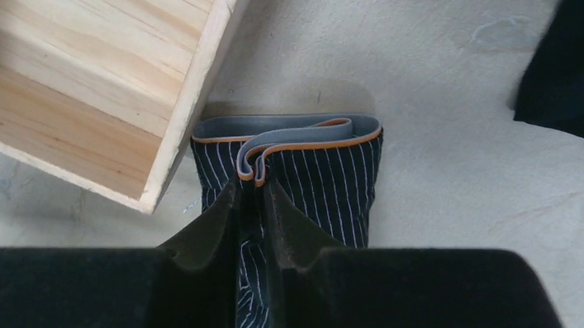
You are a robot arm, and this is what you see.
How far forward must the end effector still travel before its fingertips draw level with the pinstriped underwear in centimeters? Just the number.
1.1

Which direction, left or right, aligns the end effector with the pinstriped underwear?
right

From the tips of the fingers, how far forward along the approach axis is the cloth at (557, 104) in centimeters? Just the number.
1.7

How far apart sideways are the gripper tips and the cloth at (557, 104), and in what direction in centimeters? Just the number. Use signs: + is right.
11.8

